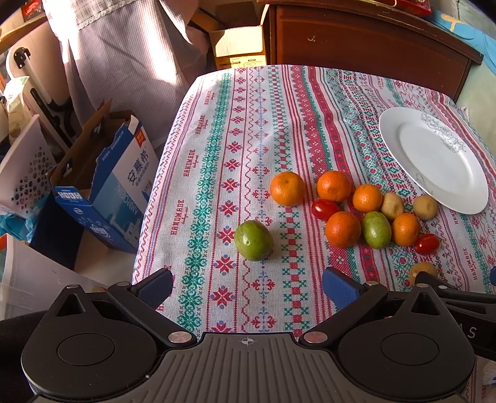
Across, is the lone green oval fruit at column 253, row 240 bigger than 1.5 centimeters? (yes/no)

yes

